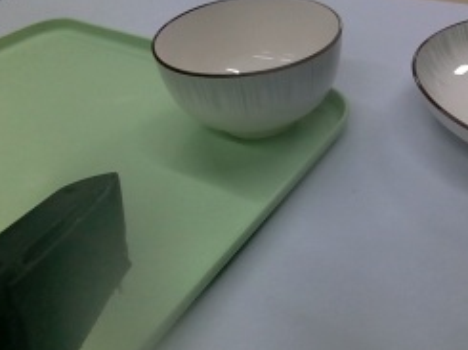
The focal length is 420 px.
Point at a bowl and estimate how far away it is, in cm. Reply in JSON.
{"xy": [245, 50], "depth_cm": 30.1}
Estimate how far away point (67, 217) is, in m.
0.07
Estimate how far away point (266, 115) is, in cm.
23.1
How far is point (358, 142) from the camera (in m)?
0.27
